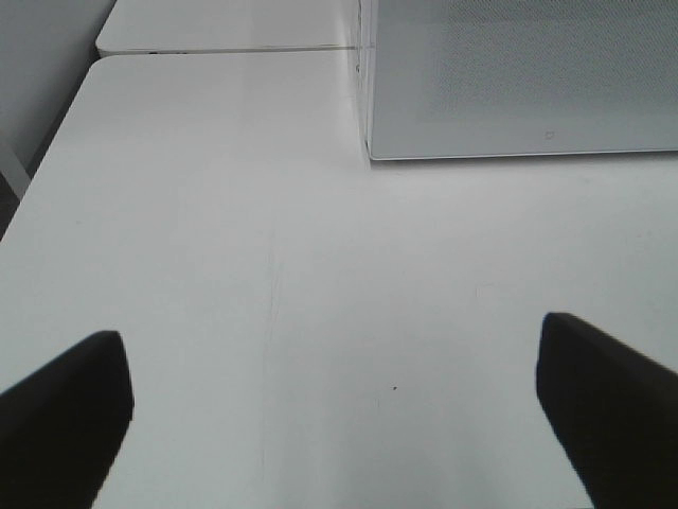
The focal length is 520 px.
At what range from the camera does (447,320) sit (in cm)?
42.0

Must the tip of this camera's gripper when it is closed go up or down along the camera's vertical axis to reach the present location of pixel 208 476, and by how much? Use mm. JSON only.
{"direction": "down", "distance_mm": 129}

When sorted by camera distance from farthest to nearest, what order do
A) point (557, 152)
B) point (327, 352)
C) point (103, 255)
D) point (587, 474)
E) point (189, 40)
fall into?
point (189, 40), point (557, 152), point (103, 255), point (327, 352), point (587, 474)

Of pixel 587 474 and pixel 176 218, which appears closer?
pixel 587 474

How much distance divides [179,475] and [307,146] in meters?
0.343

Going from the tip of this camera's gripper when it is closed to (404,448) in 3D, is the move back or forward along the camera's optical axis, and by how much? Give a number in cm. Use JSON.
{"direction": "forward", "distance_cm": 23.4}

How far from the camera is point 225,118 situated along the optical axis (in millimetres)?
605

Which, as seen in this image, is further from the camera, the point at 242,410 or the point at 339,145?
the point at 339,145

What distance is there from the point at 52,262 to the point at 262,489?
279 mm

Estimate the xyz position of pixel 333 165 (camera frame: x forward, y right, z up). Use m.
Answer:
(0.547, -0.004, 0.069)

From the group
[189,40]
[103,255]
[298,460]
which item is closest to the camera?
[298,460]

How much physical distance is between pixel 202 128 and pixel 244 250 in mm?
192

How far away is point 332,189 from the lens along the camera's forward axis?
0.524 metres

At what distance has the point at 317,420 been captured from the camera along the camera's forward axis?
1.209 feet

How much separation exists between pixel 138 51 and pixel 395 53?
42.4cm

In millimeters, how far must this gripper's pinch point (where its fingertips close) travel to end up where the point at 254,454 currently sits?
268

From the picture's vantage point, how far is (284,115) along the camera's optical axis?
1.990ft

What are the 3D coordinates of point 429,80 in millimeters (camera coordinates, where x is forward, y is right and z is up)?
(460, 81, 133)

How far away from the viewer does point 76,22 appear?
688mm

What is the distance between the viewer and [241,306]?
0.433m

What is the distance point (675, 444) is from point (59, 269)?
0.484 meters

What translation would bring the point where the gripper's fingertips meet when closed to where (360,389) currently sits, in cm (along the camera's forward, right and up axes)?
(26.2, 1.7, -8.4)

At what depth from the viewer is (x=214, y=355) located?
404 mm

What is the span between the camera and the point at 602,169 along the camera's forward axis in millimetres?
532

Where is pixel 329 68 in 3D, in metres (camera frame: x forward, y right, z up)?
(0.671, -0.009, 0.208)

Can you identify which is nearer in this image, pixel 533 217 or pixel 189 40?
pixel 533 217

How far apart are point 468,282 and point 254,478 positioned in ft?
0.743
